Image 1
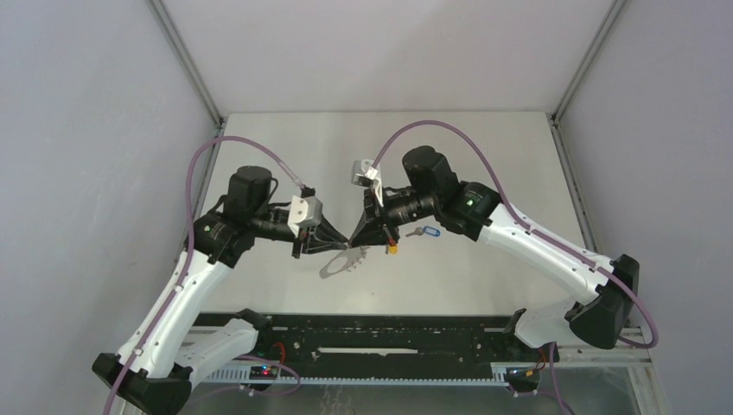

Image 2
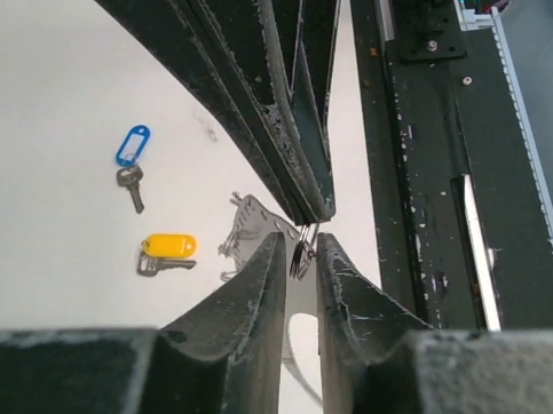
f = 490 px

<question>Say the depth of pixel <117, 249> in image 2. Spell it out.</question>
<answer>four hundred sixty-seven millimetres</answer>
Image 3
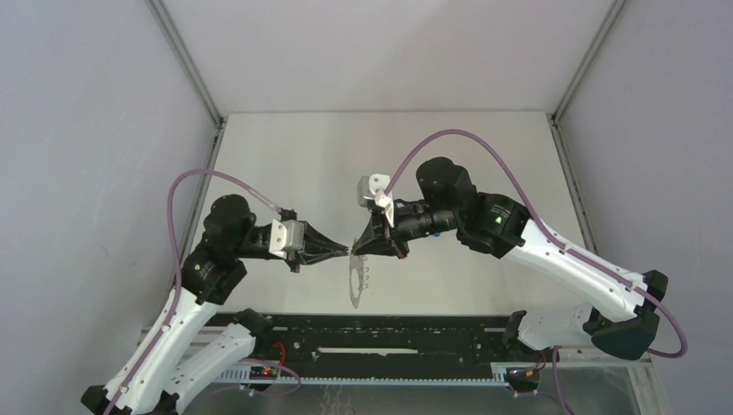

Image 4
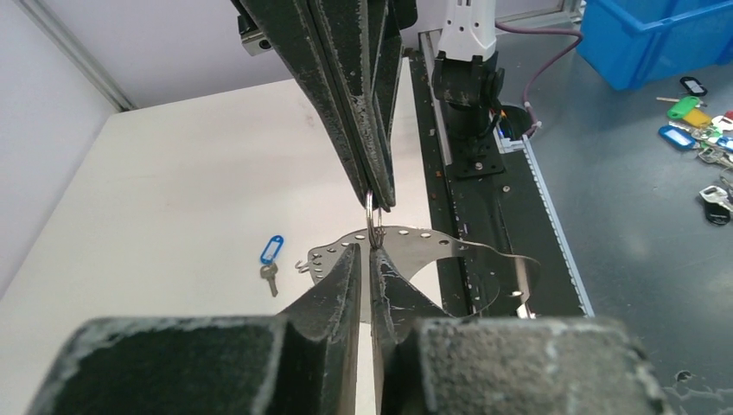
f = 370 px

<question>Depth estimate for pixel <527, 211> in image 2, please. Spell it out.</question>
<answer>four hundred thirty-four millimetres</answer>
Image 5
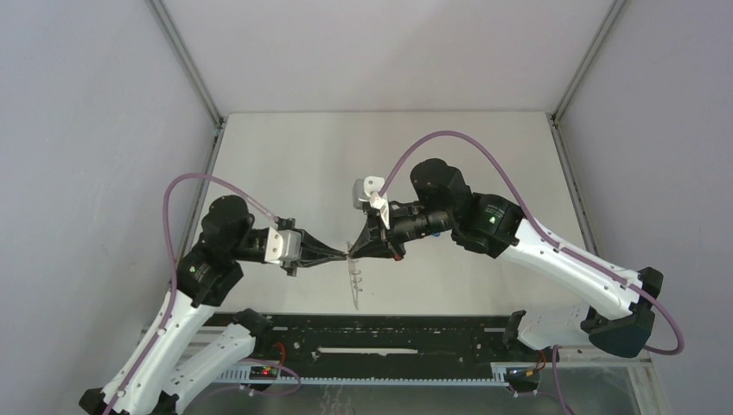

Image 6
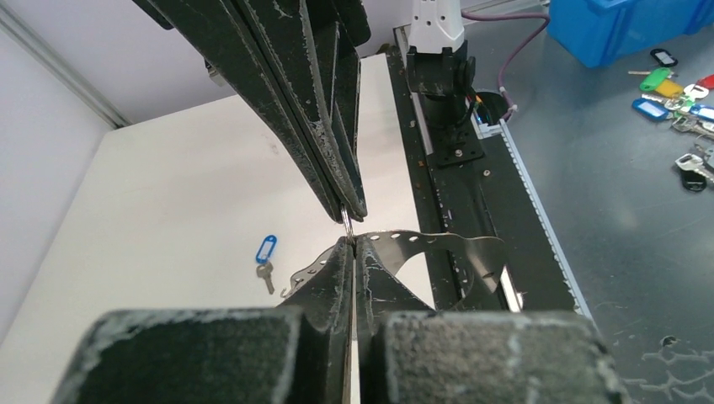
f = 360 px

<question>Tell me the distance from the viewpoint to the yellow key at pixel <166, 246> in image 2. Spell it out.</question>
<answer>four hundred fifty-eight millimetres</answer>
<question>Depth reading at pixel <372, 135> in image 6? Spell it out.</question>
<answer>six hundred thirty-eight millimetres</answer>
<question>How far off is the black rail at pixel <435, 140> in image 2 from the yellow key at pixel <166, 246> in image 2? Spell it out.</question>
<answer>two hundred seventy-six millimetres</answer>
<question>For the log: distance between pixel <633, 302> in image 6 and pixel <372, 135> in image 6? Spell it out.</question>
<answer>four hundred thirty-four millimetres</answer>
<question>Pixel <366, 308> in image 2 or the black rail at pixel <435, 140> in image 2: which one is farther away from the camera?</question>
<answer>the black rail at pixel <435, 140> in image 2</answer>
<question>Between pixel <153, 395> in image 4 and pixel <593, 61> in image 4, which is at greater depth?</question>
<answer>pixel <593, 61> in image 4</answer>
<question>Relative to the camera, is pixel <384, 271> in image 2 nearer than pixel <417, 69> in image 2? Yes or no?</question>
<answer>yes</answer>
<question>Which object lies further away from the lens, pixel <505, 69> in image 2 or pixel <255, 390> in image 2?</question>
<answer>pixel <505, 69> in image 2</answer>
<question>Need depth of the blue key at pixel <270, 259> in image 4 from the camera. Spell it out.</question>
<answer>five hundred thirty-seven millimetres</answer>
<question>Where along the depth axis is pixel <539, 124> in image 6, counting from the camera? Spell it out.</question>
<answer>five hundred forty-nine millimetres</answer>
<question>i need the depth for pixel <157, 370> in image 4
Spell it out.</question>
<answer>thirty-one millimetres</answer>
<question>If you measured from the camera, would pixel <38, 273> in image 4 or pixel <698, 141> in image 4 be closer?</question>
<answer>pixel <698, 141> in image 4</answer>
